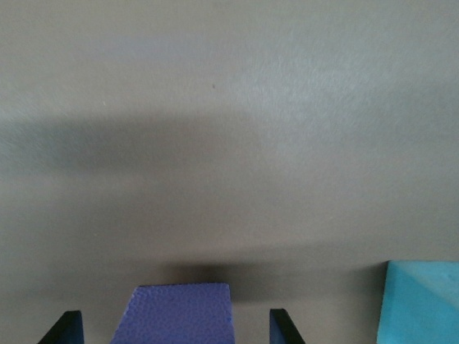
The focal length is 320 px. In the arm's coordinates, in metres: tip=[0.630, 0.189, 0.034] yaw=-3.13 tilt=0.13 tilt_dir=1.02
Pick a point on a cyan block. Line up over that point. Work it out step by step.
Cyan block: pixel (419, 320)
Going straight down, the gripper lands at: (177, 313)
Error right in the picture ≈ 0.124 m
Error up in the picture ≈ -0.004 m
Picture right, in the arm's axes = (cos(yaw), sin(yaw)) = (cos(-3.13), sin(-3.13)) = (-1.000, -0.012)
Picture up, in the arm's axes = (-sin(yaw), cos(yaw)) = (0.012, -1.000)
Move = error right · picture right + error up · picture up = 0.124 · (-1.000, -0.012) + (-0.004) · (0.012, -1.000) = (-0.124, 0.003) m
Goal = tip + move = (0.630, 0.189) + (-0.124, 0.003) = (0.506, 0.192) m
Length of the move = √((-0.124)² + 0.003²) = 0.124 m
Lined up before moving (within 0.02 m)? 0.124 ≥ 0.02, so no
